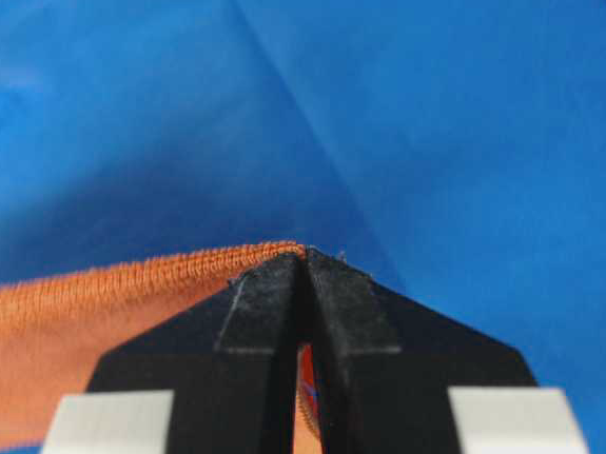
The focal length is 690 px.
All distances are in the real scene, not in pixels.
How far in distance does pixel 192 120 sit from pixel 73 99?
71mm

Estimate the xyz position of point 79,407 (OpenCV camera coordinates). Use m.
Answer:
(-0.025, 0.020, 0.075)

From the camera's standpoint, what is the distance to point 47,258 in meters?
0.347

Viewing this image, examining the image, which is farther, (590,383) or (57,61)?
(57,61)

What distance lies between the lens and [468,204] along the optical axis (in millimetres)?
330

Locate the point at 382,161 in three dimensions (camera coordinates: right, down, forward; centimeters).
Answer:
(3.9, -3.3, 34.3)

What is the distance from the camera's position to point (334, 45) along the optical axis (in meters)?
0.370

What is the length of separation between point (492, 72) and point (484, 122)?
1.15 inches

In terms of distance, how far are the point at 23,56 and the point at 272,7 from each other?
0.479 feet

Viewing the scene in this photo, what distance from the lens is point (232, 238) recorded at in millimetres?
339

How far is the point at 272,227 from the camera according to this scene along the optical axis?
33.9 centimetres

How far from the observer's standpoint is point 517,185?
0.330 m

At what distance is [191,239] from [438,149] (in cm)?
13.1

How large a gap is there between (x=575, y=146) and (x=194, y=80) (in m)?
0.199

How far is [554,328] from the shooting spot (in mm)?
305

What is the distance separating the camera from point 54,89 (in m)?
0.383

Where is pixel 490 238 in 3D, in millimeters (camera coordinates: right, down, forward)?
(88, 5, 323)

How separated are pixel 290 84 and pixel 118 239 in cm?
12.1

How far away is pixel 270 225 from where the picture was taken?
1.113ft
